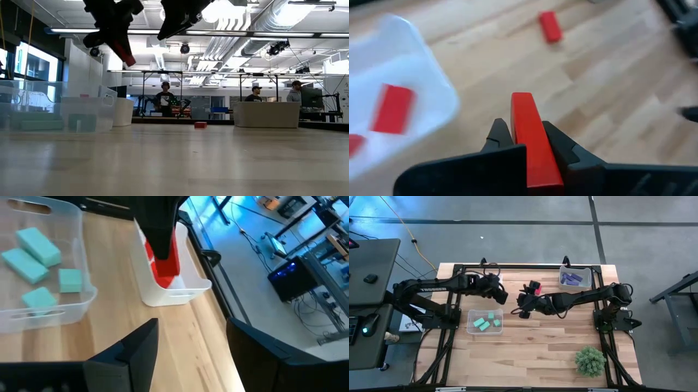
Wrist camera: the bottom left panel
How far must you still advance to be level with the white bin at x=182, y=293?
23.4 cm.
